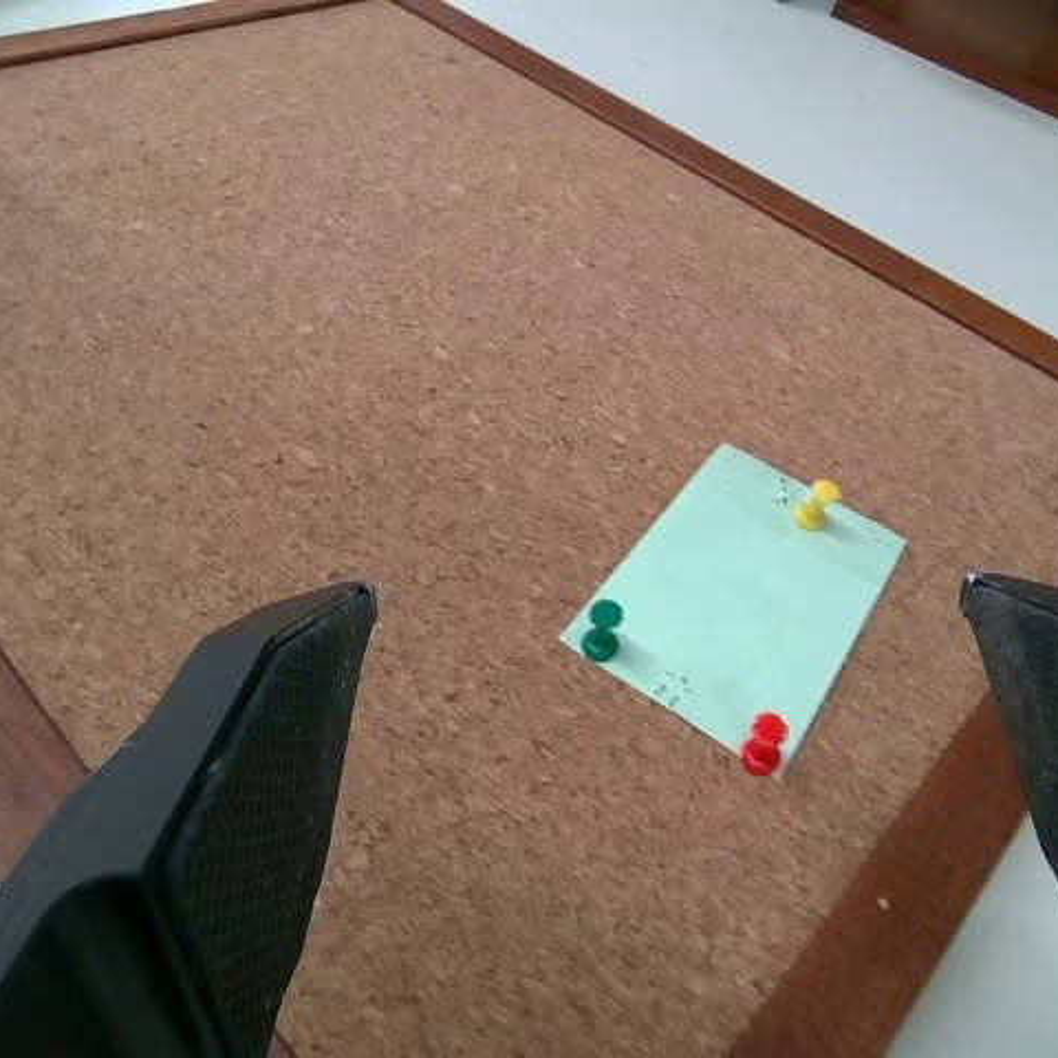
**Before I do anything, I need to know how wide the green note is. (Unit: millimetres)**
51

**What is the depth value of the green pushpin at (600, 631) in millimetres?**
171

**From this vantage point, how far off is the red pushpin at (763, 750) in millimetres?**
159

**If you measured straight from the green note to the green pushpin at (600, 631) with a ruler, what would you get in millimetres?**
34

